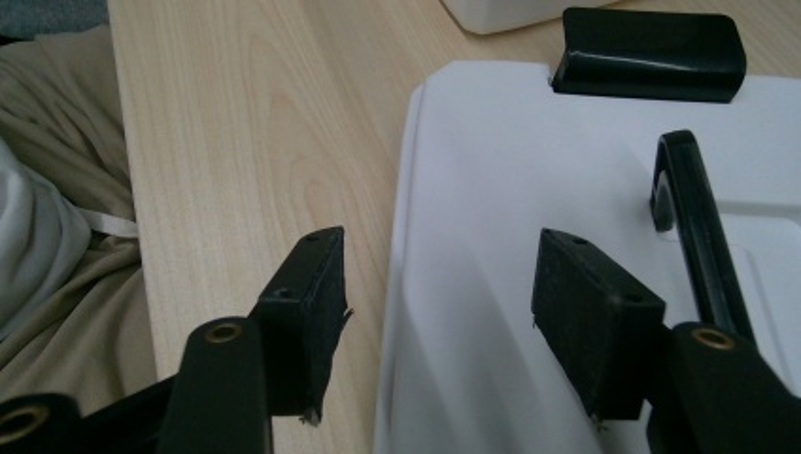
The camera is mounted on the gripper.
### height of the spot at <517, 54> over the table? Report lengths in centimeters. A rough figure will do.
0 cm

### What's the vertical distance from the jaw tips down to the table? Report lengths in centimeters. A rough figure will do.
5 cm

